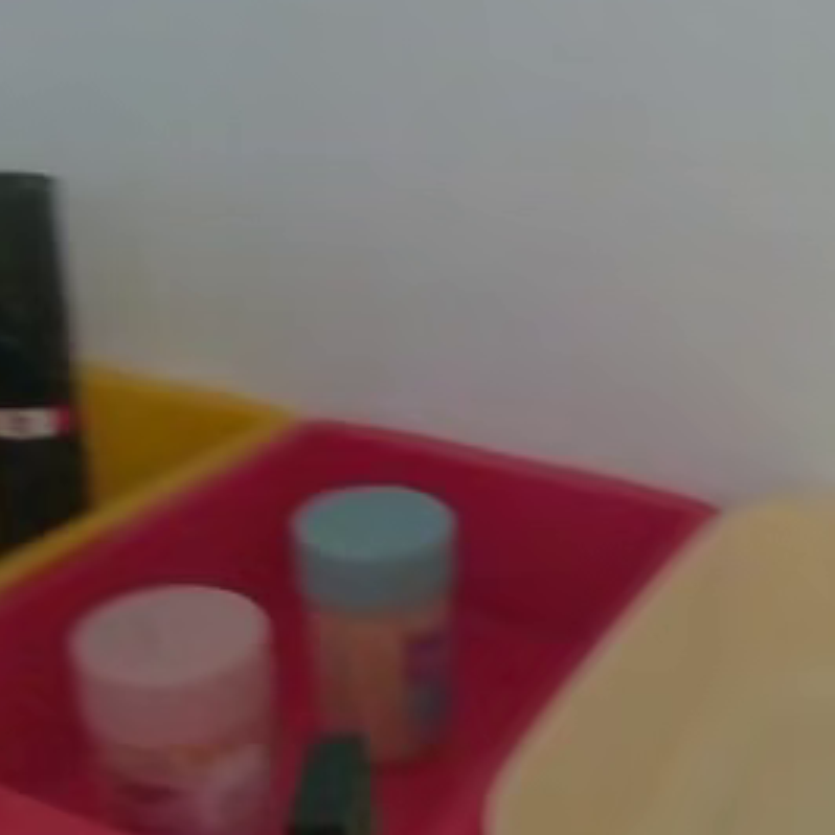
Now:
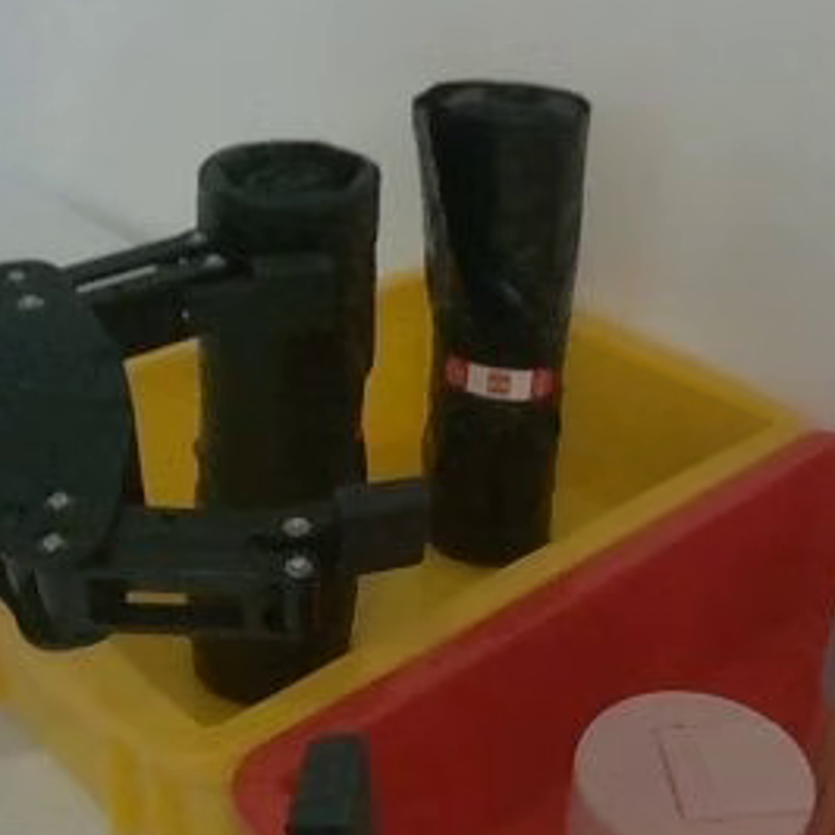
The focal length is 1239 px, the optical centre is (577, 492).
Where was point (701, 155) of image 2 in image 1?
[168, 217]
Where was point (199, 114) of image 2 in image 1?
out of view
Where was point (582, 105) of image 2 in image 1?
[51, 181]
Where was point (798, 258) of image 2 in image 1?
[261, 287]
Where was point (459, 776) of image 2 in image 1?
[9, 716]
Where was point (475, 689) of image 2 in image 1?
[7, 636]
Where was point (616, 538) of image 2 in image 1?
[126, 514]
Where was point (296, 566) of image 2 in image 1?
out of view
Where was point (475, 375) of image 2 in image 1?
out of view
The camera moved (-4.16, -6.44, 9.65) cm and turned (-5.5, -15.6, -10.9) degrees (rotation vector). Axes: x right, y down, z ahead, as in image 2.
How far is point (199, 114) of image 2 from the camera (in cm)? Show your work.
Match in image 1: out of view, so can't triangulate
Depth ~ 58.9 cm
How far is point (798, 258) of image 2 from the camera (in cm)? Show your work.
Match in image 1: (261, 287)
Lens distortion: small
With the camera's turn undone = (261, 287) rotated by (5.5, 15.6, 10.9) degrees = (655, 145)
Parallax in x = 655 - 798 = -143 px
Pixels from centre = 655 - 577 = 78 px
Depth = (focal length * move right - pixels from centre * move ahead) / parallax = (1239 * (-4.16) - 78 * 9.65) / (-143) = (-5154.24 - 752.7) / (-143) = -5906.94 / (-143) = 41.3 cm
